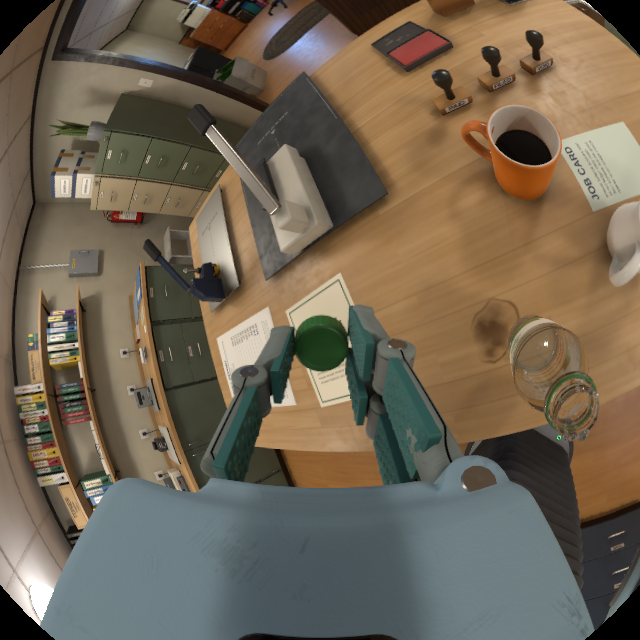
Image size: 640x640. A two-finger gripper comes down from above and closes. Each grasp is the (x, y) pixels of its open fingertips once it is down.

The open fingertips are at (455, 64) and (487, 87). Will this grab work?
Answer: No

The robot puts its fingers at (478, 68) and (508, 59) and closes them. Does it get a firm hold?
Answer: Yes

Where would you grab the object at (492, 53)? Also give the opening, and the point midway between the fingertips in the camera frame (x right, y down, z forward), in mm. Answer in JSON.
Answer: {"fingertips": [[478, 66], [508, 61]], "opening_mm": 48, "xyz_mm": [234, -345, 145]}

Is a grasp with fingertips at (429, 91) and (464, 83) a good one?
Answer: Yes

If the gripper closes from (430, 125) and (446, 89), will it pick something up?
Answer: No

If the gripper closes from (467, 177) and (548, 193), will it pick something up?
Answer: No

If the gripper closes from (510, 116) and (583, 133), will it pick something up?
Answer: No

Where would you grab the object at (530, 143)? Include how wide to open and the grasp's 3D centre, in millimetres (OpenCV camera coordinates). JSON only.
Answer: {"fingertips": [[488, 159], [556, 178]], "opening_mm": 90, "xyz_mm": [239, -180, 186]}

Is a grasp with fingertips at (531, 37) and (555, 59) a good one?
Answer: Yes

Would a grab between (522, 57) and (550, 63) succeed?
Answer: No

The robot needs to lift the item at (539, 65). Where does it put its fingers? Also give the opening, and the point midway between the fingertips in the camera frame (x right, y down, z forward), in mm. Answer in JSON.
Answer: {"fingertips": [[525, 51], [545, 45]], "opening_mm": 45, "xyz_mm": [296, -372, 89]}

